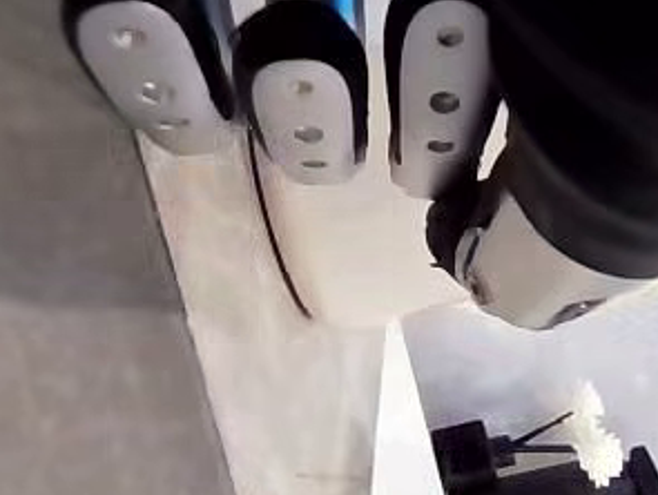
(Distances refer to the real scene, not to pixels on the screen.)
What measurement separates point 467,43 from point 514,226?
0.084 ft

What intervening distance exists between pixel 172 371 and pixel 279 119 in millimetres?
42

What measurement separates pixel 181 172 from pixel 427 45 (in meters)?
0.050

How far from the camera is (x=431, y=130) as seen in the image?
0.347 ft

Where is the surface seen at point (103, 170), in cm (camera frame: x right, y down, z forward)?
(-3.4, -1.2, 10.5)

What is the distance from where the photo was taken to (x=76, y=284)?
105 mm

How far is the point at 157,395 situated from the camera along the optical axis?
0.108 m

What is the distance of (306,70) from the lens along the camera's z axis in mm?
95

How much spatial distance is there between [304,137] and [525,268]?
0.043m

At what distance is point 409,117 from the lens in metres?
0.104

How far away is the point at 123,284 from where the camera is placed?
10.6 centimetres

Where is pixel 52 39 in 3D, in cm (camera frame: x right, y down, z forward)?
(-4.0, -3.0, 10.1)

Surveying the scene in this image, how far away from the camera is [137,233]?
0.351ft

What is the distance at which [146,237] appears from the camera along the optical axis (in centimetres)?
10.8

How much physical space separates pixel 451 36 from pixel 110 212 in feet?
0.189

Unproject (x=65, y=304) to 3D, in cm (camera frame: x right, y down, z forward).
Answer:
(-3.8, 0.8, 10.4)

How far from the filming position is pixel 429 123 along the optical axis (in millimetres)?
104
